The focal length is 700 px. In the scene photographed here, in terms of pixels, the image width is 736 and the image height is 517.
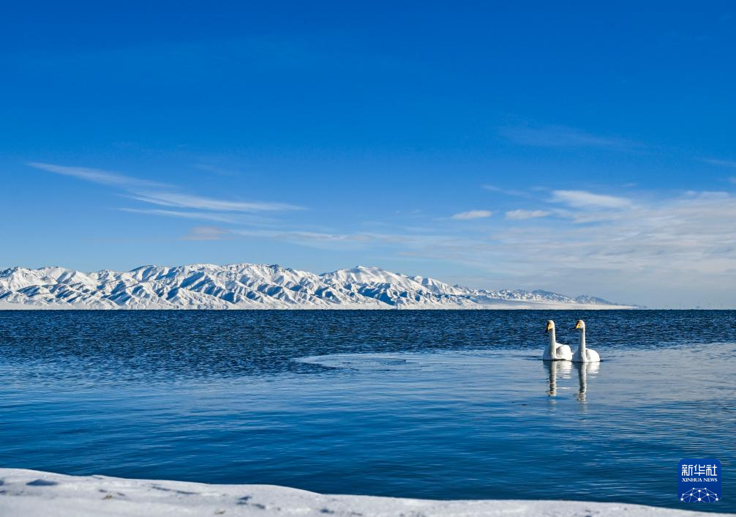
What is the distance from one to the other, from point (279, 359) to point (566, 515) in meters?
39.3

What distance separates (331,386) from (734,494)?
2058cm

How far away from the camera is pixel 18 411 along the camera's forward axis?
25.2m

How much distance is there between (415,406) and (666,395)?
10.2 m

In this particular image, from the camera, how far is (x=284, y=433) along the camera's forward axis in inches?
791

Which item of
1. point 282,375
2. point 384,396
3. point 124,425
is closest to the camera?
point 124,425

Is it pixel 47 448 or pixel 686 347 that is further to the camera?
pixel 686 347

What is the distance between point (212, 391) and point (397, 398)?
27.6 feet

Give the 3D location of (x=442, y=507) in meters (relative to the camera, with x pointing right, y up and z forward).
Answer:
(1.22, -4.05, 11.45)

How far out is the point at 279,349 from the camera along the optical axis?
61.0m

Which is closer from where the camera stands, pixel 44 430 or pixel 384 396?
pixel 44 430

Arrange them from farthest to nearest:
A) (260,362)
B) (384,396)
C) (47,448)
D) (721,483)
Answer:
(260,362)
(384,396)
(47,448)
(721,483)

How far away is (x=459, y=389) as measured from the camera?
30297 mm

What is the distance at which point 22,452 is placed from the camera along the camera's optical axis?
18.2 meters

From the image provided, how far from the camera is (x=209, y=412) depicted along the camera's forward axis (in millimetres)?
24203

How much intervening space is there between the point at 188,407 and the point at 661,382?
21.0 metres

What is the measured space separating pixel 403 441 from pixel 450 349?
42922 millimetres

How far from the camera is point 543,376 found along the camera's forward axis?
3625cm

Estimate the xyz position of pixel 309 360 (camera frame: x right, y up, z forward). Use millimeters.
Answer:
(-4015, -7046, 48406)

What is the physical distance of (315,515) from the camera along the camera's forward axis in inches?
421

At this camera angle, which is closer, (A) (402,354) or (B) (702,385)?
(B) (702,385)

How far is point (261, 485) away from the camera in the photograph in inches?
498

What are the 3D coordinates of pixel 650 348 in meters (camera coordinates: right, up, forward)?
(24.10, -7.72, 59.91)
